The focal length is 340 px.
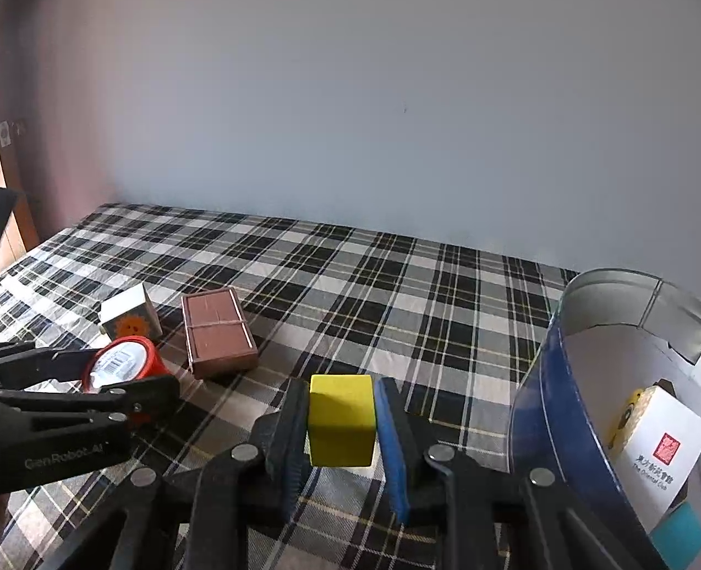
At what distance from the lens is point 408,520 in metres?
0.061

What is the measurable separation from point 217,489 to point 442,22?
366 mm

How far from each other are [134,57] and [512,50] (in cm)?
49.2

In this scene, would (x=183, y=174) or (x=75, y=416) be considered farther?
(x=183, y=174)

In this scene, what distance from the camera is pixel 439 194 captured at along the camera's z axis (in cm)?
33.6

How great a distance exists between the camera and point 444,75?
0.271 metres

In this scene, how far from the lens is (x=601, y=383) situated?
0.183 m

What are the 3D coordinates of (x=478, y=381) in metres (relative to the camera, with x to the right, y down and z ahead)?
(0.082, 0.061, 0.199)

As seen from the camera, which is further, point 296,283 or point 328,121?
point 328,121

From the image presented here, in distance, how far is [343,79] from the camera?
11.89 inches

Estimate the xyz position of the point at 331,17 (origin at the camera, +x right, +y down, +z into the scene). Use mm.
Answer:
(-16, -275, 267)

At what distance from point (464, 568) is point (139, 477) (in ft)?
0.233

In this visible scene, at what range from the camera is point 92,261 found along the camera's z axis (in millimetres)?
315

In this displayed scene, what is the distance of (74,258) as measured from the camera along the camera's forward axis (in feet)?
1.057

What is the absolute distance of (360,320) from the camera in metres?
0.247

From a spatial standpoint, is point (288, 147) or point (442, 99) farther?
point (288, 147)

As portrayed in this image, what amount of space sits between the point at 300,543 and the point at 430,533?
5.8 cm

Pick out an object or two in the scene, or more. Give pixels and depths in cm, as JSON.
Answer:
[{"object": "black-and-white plaid cloth", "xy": [346, 307], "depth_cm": 25.9}, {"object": "yellow block", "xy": [341, 420], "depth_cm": 11.2}, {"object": "round metal tin", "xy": [548, 417], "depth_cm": 12.0}]
